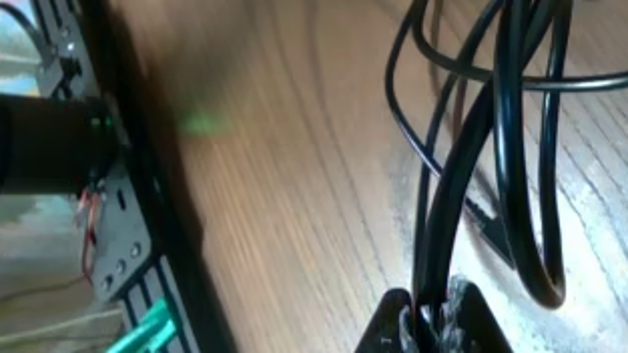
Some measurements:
the spot at pixel (307, 299) rearward offset from the spot at pixel (580, 327): 10.7cm
farther from viewpoint the spot at pixel (1, 83) vs the spot at pixel (564, 239): the spot at pixel (1, 83)
depth at the spot at pixel (83, 209): 45.2cm
the spot at pixel (187, 55) depth value: 43.2cm
